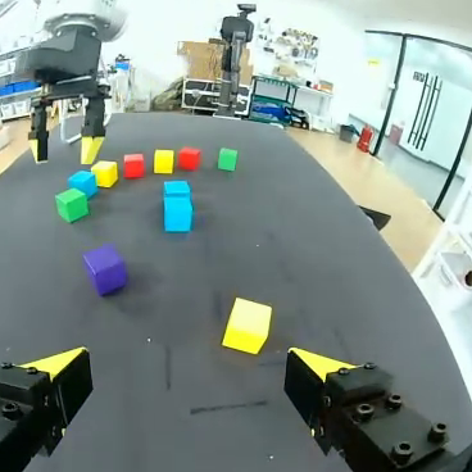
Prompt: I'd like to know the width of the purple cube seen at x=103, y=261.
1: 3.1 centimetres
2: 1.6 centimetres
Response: 1: 3.1 centimetres

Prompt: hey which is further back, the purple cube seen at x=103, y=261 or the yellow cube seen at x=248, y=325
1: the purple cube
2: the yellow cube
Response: 1: the purple cube

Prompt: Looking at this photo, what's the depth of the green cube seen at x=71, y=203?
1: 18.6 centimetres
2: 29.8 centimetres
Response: 2: 29.8 centimetres

